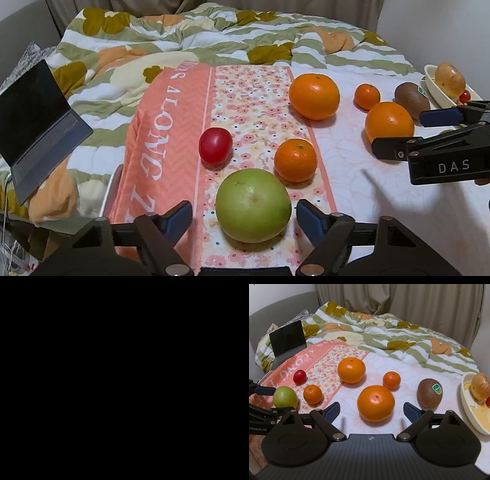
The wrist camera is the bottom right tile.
> Report the depth value at the large orange near x=376, y=403.
A: 15.4 cm
B: 7.2 cm
A: 15.4 cm
> Give me the width of the large orange near x=376, y=403, please.
A: 12.2 cm
B: 5.7 cm
C: 8.3 cm
D: 17.8 cm
B: 5.7 cm
